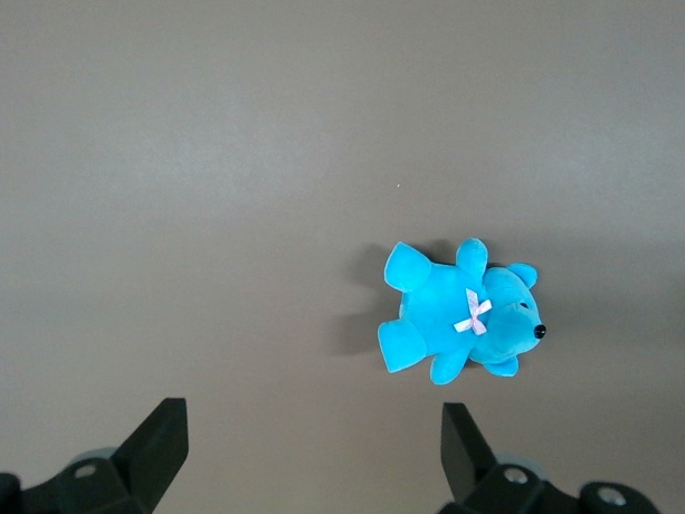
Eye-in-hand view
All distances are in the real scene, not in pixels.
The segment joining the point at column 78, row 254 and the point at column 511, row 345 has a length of 55.3 centimetres.
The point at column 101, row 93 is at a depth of 53.3 centimetres.
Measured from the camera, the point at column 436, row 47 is 51.1 centimetres away.
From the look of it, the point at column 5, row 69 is 53.3 centimetres from the camera.
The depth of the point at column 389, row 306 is 56.8 centimetres.
